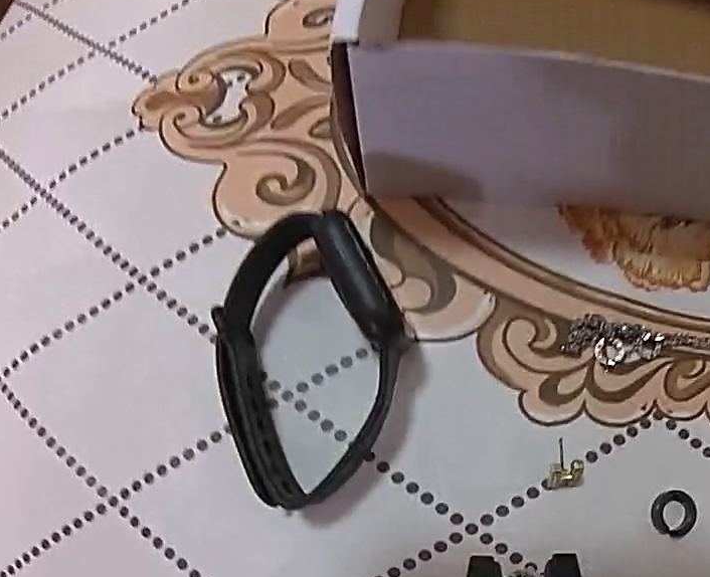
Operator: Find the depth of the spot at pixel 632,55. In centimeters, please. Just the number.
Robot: 20.7
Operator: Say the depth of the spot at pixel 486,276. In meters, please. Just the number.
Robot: 0.182
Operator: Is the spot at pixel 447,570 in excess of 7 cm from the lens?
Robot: yes
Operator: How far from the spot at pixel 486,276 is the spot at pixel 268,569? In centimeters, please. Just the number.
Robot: 10.6
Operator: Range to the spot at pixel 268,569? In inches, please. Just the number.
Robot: 6.3
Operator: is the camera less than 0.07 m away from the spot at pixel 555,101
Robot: no
